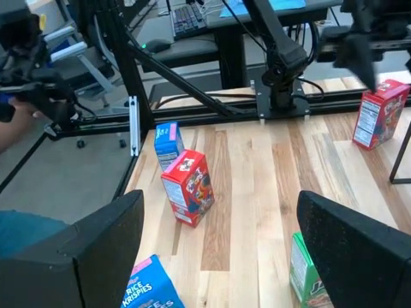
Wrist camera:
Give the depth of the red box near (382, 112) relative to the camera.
51.3cm
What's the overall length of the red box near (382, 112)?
14.2cm
